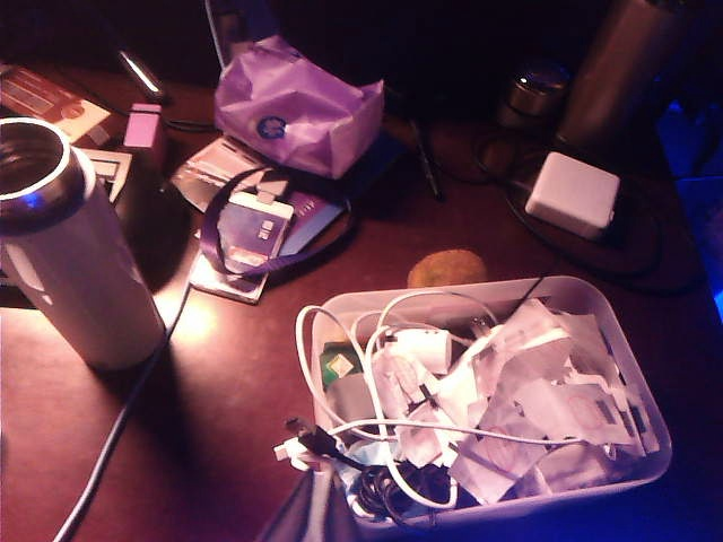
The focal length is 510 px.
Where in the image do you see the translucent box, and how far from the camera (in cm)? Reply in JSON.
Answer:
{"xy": [616, 340], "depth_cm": 37.5}

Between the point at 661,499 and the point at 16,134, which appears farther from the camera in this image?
the point at 661,499

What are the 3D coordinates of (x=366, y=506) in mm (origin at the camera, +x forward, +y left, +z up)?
(285, 3, -130)

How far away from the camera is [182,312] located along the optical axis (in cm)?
43.2

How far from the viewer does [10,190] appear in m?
0.274

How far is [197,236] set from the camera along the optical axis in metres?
0.472

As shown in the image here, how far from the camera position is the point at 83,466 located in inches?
14.16

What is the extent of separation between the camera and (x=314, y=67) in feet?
1.537

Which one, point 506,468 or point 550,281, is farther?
point 550,281

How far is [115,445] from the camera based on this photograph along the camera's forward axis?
37.0 cm

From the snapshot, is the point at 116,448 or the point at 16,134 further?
the point at 116,448

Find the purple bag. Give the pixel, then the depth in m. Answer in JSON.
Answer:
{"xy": [296, 104], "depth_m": 0.462}

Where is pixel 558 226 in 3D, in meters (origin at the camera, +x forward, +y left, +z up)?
(0.527, -0.192, 0.047)

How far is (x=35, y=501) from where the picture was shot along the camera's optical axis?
344mm

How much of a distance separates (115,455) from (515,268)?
1.222 ft

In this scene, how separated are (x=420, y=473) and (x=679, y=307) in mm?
336

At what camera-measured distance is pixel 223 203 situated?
0.479 m

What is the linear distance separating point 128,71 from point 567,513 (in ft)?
1.957

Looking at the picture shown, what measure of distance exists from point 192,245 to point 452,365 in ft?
0.849
